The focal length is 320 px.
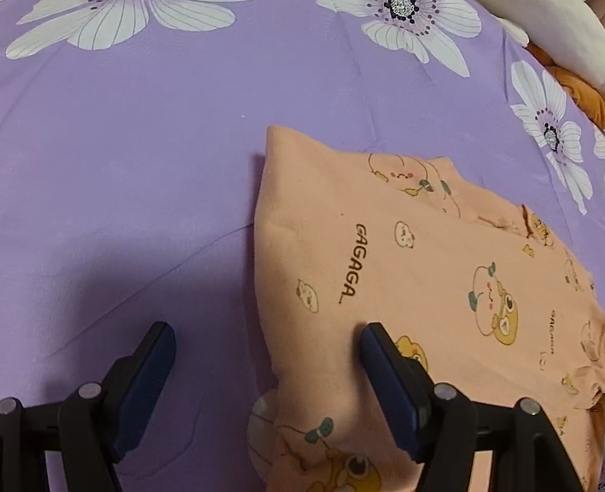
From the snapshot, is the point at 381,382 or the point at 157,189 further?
the point at 157,189

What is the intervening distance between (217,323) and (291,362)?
0.108 ft

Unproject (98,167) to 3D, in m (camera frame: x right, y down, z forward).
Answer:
(-0.094, -0.037, 0.121)

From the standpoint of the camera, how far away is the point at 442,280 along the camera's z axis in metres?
0.14

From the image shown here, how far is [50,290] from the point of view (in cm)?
9.3

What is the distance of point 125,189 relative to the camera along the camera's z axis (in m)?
0.12

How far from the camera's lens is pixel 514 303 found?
0.524 feet

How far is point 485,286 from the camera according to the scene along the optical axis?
0.16m

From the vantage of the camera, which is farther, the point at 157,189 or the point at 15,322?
the point at 157,189

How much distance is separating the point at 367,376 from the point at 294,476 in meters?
0.04

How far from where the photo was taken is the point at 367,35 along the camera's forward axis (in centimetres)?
26.9

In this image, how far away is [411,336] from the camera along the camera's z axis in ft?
0.41

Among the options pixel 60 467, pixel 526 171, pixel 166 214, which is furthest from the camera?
pixel 526 171

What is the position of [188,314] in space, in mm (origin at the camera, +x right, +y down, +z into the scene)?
(-43, 26, 112)

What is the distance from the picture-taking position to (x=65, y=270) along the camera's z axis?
0.10 m

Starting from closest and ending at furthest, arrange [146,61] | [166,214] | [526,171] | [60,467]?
[60,467] < [166,214] < [146,61] < [526,171]

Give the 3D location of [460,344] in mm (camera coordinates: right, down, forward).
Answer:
(77, 47, 133)

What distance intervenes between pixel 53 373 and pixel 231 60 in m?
0.21

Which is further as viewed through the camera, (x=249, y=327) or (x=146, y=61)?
(x=146, y=61)

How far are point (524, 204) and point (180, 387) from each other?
0.28 metres

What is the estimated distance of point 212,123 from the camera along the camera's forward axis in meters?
0.15

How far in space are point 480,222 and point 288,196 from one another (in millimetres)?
137

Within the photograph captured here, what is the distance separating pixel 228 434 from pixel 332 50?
274 millimetres
